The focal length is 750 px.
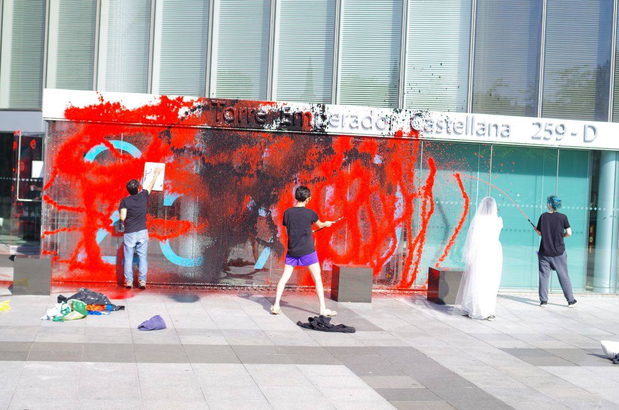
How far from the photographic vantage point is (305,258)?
10761mm

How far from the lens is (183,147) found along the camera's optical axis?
13.2 metres

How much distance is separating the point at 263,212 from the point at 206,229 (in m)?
1.07

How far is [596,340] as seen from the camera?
401 inches

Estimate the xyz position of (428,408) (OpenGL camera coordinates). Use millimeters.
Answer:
(1037, -1770, -6544)

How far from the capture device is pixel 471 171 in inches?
564

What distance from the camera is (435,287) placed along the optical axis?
12.8 metres

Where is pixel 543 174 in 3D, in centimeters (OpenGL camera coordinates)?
(457, 60, -1466)

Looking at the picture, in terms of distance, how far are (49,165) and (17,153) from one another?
6.57 m

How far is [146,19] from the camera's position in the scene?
15.5m

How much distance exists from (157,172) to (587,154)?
835 cm

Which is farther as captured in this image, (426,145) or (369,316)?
(426,145)

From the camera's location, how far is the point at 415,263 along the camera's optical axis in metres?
14.1

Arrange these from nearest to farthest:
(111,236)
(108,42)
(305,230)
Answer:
(305,230)
(111,236)
(108,42)

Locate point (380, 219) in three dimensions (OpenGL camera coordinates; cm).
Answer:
(130, -26, -1387)

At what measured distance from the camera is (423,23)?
15222 millimetres

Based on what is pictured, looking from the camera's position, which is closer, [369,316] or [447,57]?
[369,316]

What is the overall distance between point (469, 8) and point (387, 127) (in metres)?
3.46

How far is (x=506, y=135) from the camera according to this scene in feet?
46.7

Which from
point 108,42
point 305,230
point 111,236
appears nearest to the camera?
point 305,230

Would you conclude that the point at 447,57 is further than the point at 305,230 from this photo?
Yes

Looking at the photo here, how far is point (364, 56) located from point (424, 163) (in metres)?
2.72

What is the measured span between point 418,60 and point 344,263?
4.60m
